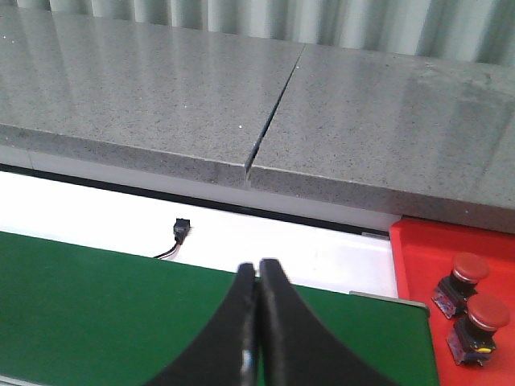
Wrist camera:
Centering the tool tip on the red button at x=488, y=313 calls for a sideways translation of 22.2 cm right.
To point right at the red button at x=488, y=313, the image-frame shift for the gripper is down.
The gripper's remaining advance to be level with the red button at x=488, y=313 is 22.3 cm.
